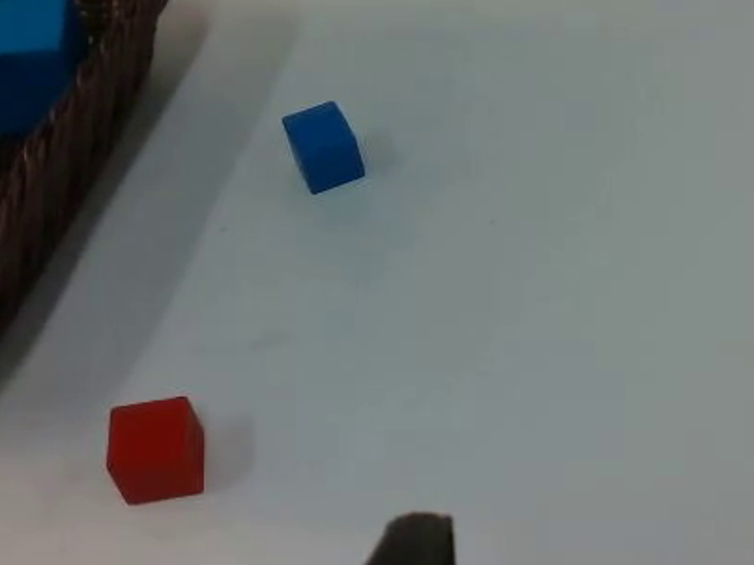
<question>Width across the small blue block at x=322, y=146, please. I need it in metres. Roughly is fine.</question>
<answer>In reality, the small blue block at x=322, y=146 is 0.03 m wide.</answer>
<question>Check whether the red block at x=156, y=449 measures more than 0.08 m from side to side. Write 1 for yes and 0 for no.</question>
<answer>0</answer>
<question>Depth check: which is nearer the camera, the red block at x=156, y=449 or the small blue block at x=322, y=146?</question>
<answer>Comparing the red block at x=156, y=449 with the small blue block at x=322, y=146, the nearer to the camera is the red block.</answer>
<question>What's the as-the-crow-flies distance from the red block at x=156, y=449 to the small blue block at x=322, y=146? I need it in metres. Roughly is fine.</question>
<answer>A straight line from the red block at x=156, y=449 to the small blue block at x=322, y=146 would be 0.17 m long.</answer>
